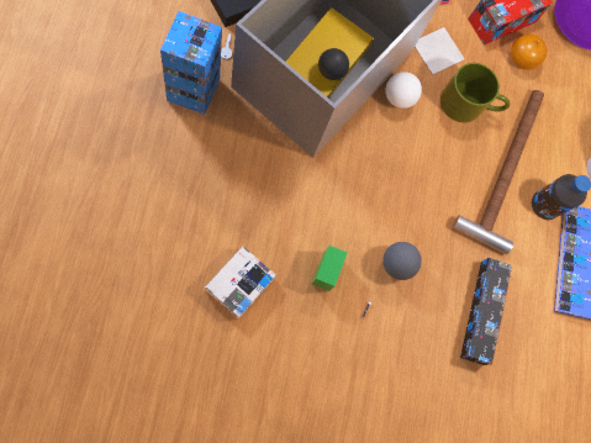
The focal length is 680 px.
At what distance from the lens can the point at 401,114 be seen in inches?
50.32

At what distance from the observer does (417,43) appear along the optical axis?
4.327 ft

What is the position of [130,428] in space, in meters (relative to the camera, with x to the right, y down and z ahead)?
(-0.257, 0.323, 1.080)

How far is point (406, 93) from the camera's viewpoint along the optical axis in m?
1.22

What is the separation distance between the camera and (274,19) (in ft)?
3.77

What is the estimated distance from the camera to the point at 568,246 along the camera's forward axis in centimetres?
123.4

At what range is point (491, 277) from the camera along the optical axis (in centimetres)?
117.8

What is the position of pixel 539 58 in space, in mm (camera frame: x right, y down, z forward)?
(473, -316, 1287)

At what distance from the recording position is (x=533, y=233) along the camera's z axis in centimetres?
125.0

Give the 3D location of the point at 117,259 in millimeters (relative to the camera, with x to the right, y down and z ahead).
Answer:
(-294, 63, 1144)

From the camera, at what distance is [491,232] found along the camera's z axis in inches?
47.79

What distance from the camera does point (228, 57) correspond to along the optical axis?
1.26m
